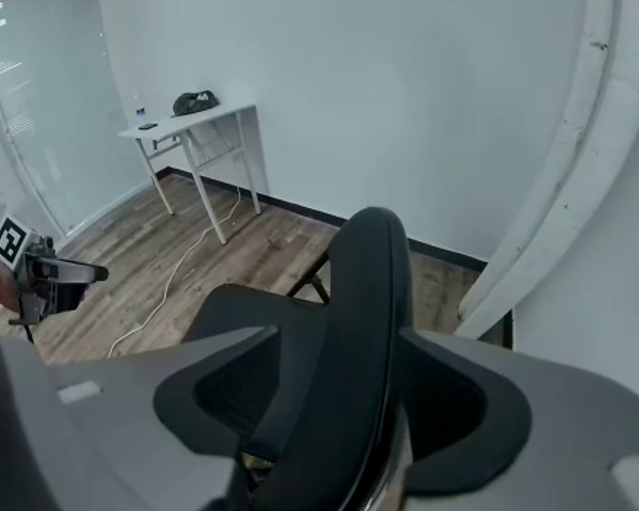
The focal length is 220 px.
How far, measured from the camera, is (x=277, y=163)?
52.93 inches

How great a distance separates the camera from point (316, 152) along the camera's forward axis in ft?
3.738

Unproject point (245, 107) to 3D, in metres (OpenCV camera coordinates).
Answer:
(-0.445, -0.838, 1.065)

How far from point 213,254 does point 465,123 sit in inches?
60.97

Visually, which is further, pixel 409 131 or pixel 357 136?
pixel 357 136

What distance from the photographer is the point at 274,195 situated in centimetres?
157.7

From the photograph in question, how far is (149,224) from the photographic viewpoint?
1.667 m

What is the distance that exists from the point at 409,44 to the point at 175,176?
268.6cm

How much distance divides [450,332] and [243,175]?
170.3 centimetres

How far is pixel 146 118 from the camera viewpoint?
112.8 centimetres

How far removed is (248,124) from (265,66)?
40.9cm

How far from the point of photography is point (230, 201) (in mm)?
1765

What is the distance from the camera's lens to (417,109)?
2.415ft

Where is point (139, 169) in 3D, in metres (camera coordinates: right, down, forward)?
(-2.119, -0.913, 2.047)

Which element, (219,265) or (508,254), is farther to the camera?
(219,265)

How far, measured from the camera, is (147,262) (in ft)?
4.470

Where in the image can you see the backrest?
[363,288]

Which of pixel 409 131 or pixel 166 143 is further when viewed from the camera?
pixel 166 143
